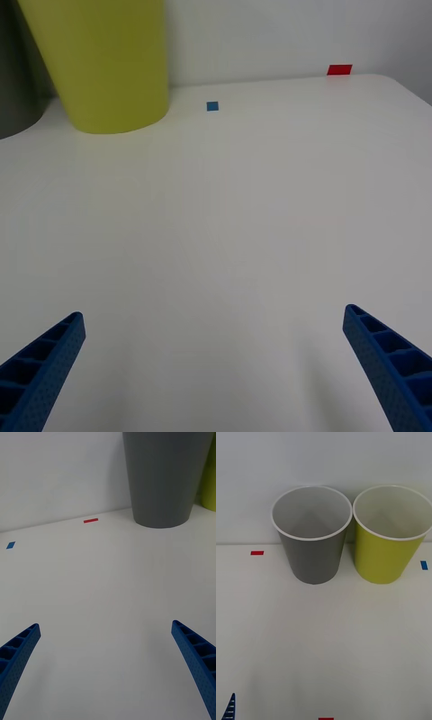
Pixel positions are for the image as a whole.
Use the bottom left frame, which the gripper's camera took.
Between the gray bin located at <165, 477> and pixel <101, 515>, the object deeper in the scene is pixel <101, 515>.
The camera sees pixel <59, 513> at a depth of 56.5 cm.
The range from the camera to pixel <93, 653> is 23.8 cm.
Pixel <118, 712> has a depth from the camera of 18.7 cm.
